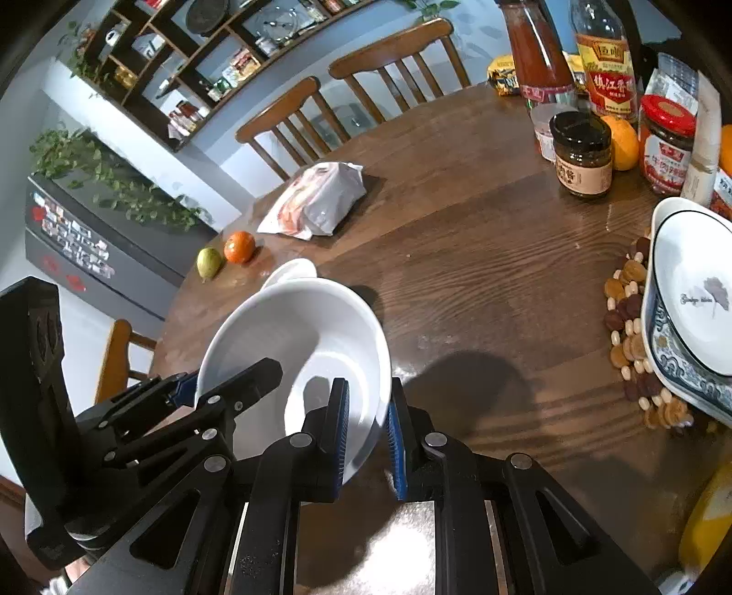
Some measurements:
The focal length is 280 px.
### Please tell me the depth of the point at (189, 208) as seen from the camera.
Around 127.8 centimetres.

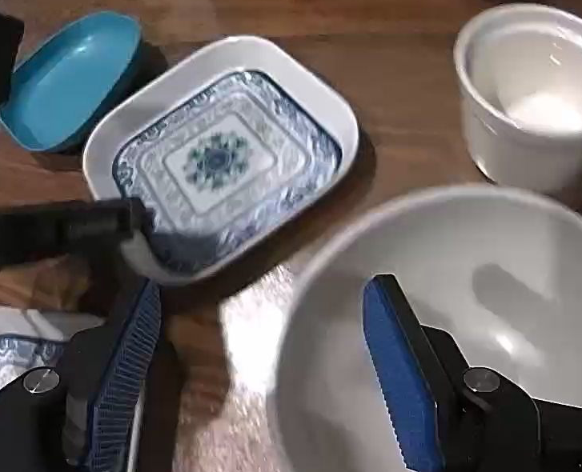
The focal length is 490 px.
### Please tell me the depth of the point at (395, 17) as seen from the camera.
Around 31.7 centimetres.

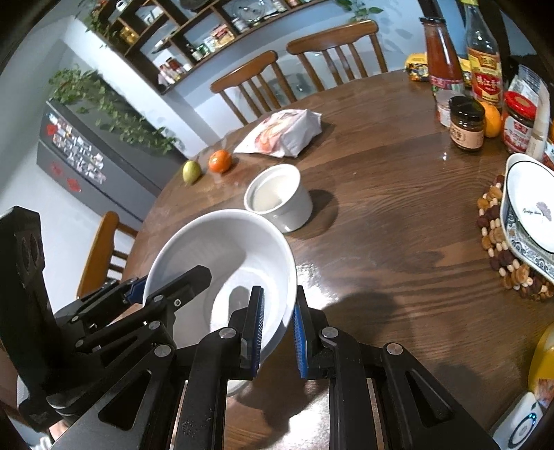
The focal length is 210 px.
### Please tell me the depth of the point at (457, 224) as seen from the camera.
Around 17.9 centimetres.

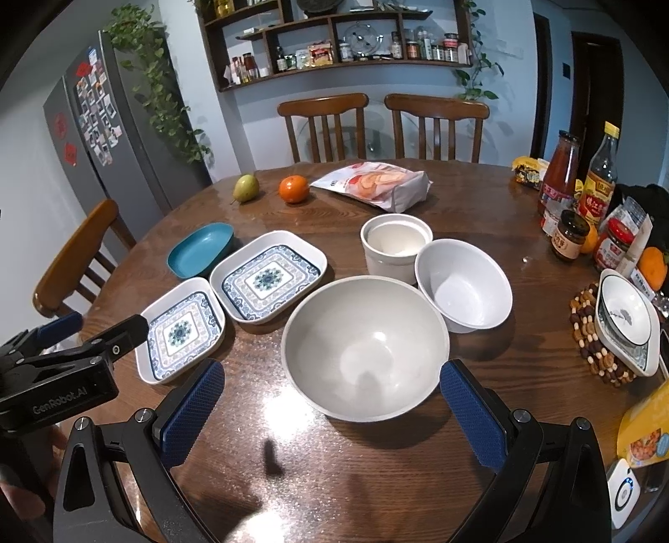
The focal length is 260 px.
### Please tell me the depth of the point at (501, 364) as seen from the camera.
Around 22.3 centimetres.

